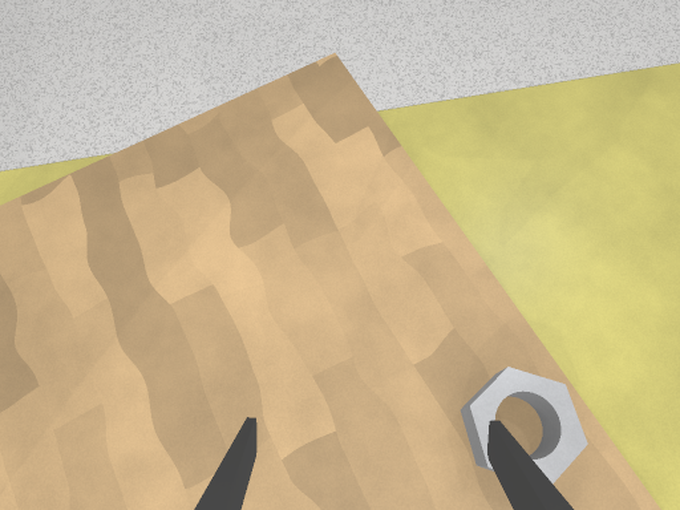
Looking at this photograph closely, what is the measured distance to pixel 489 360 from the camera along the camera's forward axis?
0.214m

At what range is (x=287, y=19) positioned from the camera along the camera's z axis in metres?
1.119

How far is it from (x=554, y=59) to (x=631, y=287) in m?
0.981

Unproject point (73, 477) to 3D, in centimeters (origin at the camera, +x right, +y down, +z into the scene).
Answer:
(-11.1, 9.3, 20.4)

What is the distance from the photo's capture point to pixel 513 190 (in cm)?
24.7

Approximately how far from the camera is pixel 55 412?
0.703ft

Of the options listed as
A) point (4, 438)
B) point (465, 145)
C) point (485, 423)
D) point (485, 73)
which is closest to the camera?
point (485, 423)

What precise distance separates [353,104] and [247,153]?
0.064 m

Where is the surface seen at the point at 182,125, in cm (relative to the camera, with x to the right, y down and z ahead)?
(-8.6, -7.1, 26.8)

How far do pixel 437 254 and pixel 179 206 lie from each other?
5.18 inches

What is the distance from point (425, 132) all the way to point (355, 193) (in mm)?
54

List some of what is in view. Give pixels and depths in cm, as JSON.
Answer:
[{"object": "nut", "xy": [547, 408], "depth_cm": 19.2}]

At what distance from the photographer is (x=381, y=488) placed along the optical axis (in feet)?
0.648

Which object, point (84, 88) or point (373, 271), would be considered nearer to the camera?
point (373, 271)

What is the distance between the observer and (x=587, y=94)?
10.50 inches

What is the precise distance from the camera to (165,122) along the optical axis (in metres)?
1.027

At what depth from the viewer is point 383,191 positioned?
0.812 feet

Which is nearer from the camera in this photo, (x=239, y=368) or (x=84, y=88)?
(x=239, y=368)
